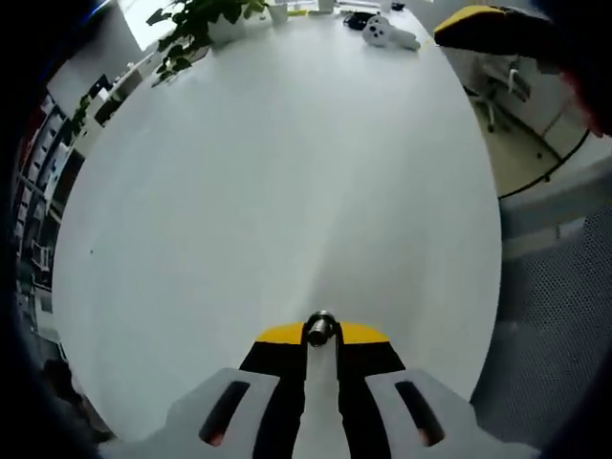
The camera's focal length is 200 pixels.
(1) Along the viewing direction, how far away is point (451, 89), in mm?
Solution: 224 mm
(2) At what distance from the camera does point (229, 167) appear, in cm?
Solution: 19.8 cm
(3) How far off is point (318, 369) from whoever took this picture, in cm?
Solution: 13.5 cm
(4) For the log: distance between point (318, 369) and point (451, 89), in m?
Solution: 0.434 m
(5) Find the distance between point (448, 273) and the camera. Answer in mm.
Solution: 149 mm
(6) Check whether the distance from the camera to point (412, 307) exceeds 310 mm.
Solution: no
